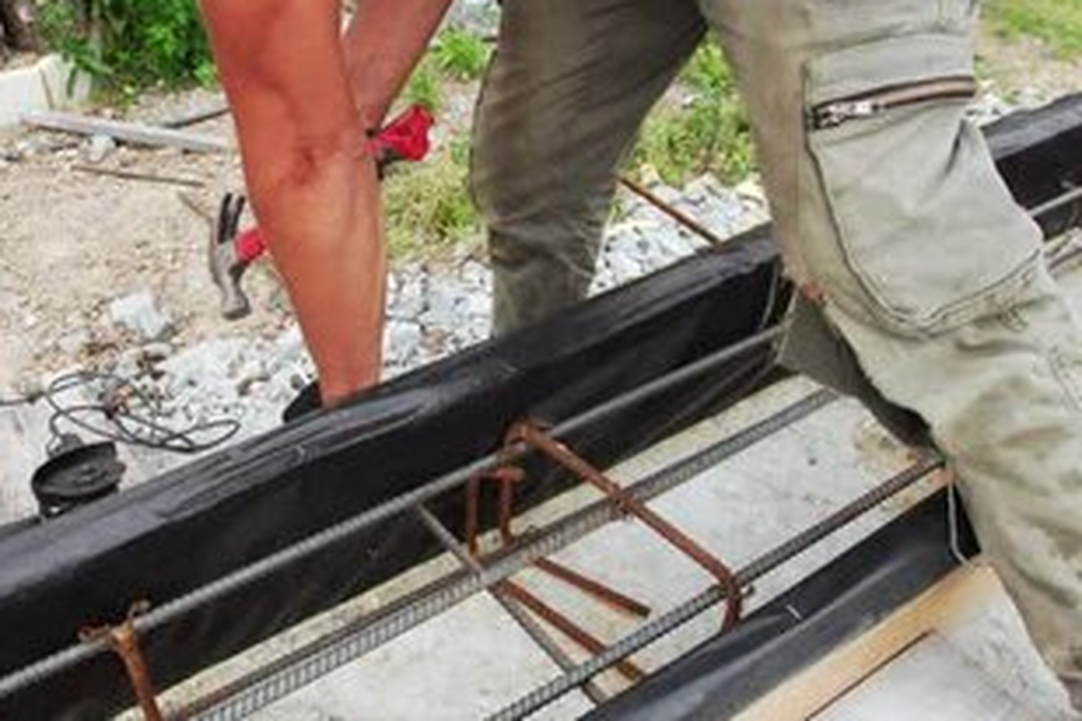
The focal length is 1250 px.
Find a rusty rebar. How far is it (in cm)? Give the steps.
Position in the image: (635, 512)
Edge pixels: (519, 421), (744, 600)
Size in pixels = √((744 - 519)² + (600 - 421)²) = 288 px
Physical size ≈ 29.6 cm
Depth = focal length · physical size / size in pixels = 1250 · 29.6 / 288 = 128.5 cm
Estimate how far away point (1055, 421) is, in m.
1.02
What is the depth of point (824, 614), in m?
1.09
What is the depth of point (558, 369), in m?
1.34
